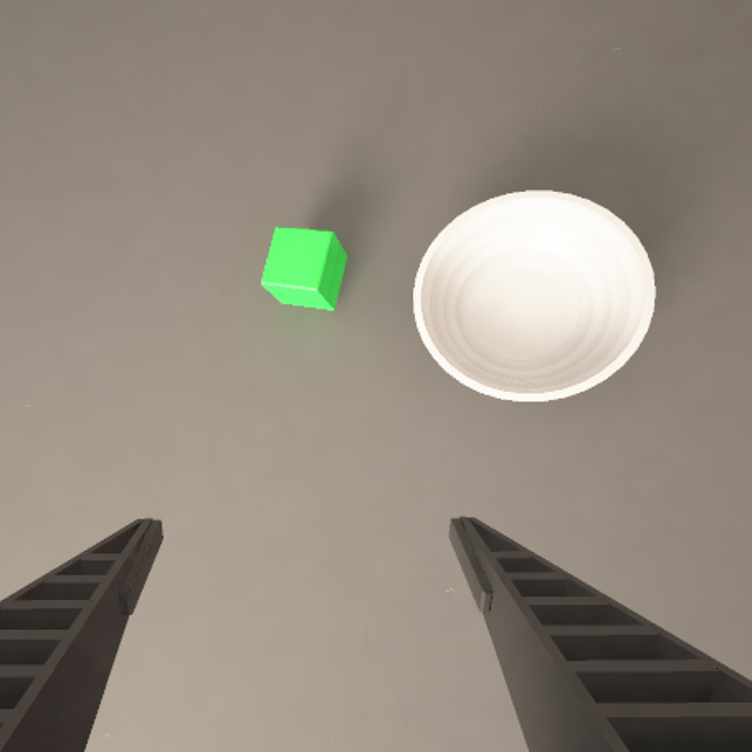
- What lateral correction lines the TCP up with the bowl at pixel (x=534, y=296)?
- It comes to 98 mm right.
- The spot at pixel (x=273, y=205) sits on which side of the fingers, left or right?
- Pretty sure it's left.
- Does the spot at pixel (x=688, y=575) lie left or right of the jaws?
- For the spot at pixel (x=688, y=575), it's right.
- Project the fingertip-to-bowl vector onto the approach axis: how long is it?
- Approximately 114 mm.
